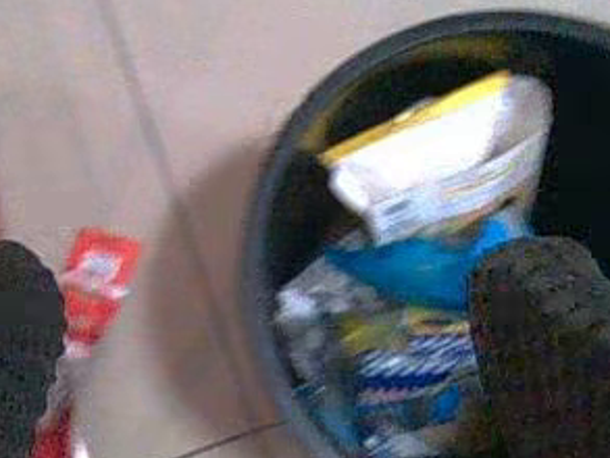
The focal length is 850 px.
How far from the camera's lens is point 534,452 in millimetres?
88

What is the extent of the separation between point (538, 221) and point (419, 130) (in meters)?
0.15

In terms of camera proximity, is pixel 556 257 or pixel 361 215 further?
pixel 361 215

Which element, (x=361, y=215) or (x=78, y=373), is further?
(x=78, y=373)

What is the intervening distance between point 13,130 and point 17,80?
0.04 m

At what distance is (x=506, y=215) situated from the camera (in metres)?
0.48

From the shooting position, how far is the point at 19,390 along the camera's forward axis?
0.09m

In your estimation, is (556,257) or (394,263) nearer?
(556,257)

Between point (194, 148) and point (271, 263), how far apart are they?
0.886 ft

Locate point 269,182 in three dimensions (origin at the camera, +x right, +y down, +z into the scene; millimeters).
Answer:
(-17, -22, 396)

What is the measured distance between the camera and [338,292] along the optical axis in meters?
0.50

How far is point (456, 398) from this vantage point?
1.543 feet

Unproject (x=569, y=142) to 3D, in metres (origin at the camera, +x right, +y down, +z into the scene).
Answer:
(0.148, -0.049, 0.497)

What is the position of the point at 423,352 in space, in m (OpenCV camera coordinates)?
(0.062, 0.066, 0.457)

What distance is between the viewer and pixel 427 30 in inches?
16.27

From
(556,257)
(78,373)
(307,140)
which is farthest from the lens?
(78,373)

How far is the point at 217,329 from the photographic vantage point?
64.3cm

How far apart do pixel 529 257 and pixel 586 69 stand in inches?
14.72

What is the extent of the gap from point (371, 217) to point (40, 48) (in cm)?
35.8

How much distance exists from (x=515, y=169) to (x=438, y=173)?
0.152 ft

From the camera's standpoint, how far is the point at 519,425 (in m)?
0.09

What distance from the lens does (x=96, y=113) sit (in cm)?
67.1

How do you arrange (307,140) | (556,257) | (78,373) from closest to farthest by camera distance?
(556,257) < (307,140) < (78,373)
